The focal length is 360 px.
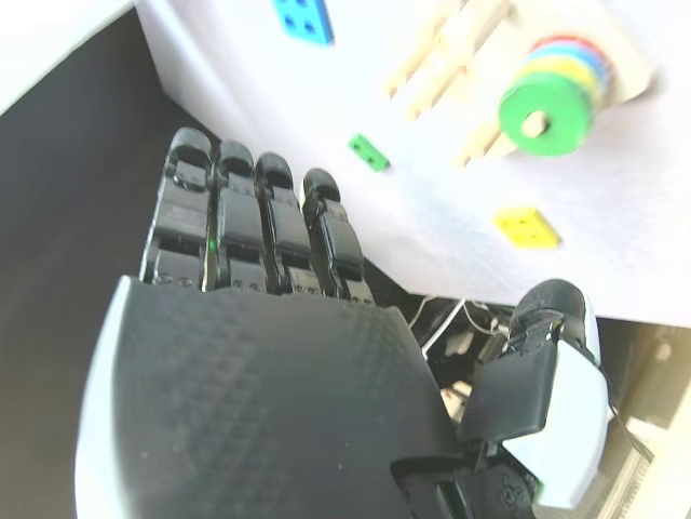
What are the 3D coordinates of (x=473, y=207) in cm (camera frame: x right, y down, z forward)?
(12.3, -8.2, 37.9)

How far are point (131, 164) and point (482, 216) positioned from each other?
1.992ft

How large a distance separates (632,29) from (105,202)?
28.64 inches

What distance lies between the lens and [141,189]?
64.7 centimetres

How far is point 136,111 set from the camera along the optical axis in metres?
0.609

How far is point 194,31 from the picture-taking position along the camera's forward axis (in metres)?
0.398

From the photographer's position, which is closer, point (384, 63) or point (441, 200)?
point (384, 63)

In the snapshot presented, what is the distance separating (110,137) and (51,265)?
23.6 centimetres

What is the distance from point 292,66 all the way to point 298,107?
0.219 ft

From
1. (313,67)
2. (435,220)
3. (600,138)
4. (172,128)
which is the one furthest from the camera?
(172,128)

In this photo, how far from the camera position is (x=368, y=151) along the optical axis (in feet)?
1.280

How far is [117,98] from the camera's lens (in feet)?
1.872

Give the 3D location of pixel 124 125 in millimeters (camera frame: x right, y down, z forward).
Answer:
(-399, -274, 606)

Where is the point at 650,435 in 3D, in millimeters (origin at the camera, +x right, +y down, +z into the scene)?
(545, 278, 647)

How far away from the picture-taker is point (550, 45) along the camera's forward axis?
161mm

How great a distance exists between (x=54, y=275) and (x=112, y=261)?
0.089 metres

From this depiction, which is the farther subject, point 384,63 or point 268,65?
point 268,65

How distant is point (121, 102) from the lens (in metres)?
0.579

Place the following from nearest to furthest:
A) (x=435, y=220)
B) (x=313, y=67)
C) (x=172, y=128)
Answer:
(x=313, y=67) < (x=435, y=220) < (x=172, y=128)

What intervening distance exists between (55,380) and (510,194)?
748 millimetres

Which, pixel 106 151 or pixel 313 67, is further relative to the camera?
pixel 106 151

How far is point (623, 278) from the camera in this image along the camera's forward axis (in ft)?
1.091

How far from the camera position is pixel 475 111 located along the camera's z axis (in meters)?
0.244
